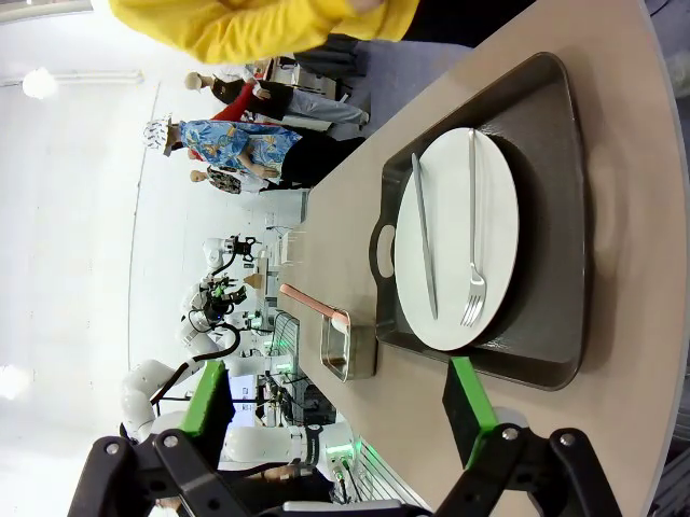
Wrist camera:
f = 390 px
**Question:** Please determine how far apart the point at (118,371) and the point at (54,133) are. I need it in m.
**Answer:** ~3.152 metres

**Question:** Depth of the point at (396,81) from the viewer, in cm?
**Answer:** ~278.8 centimetres

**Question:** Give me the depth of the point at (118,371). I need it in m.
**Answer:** ~4.122 metres

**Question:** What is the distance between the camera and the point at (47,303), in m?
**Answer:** ~3.785 metres

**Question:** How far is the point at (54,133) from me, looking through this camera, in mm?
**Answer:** ~3765 millimetres

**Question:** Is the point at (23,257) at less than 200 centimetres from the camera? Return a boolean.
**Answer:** false

